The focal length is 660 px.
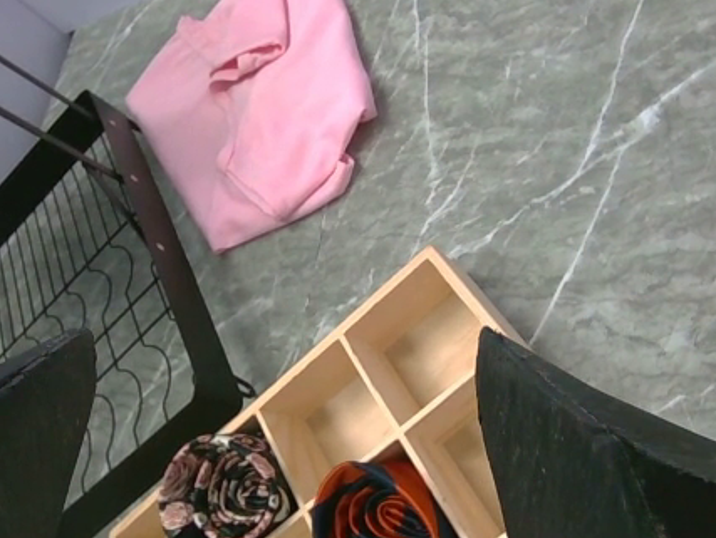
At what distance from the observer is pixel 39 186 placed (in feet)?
2.350

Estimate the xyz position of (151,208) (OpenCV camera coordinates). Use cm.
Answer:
(-18.2, -5.3, 56.9)

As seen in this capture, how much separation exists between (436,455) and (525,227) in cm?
15.5

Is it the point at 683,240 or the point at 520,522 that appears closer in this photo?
the point at 520,522

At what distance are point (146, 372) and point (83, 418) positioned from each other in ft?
1.376

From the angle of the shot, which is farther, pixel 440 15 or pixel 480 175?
pixel 440 15

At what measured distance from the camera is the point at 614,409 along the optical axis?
3.90 inches

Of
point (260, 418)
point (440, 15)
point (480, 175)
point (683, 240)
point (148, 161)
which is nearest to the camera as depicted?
point (683, 240)

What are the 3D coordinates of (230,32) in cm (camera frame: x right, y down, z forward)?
(-12.4, -23.0, 63.0)

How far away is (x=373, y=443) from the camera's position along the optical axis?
430 mm

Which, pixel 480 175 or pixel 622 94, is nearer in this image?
pixel 622 94

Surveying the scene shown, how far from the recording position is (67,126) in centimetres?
67.6

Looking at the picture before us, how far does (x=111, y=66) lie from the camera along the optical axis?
0.795 m

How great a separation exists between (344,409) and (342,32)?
318 mm

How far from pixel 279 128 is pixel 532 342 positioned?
282 mm

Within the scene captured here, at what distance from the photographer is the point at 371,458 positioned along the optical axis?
1.215 feet

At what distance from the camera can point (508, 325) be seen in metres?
0.403

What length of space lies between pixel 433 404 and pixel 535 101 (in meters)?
0.225

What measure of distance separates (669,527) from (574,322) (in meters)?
0.337

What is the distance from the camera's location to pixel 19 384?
106mm

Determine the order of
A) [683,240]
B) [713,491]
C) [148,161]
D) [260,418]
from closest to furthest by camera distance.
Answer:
[713,491]
[683,240]
[260,418]
[148,161]

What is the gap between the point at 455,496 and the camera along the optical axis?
1.166ft

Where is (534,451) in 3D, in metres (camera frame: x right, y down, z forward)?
(0.029, 0.030, 0.110)
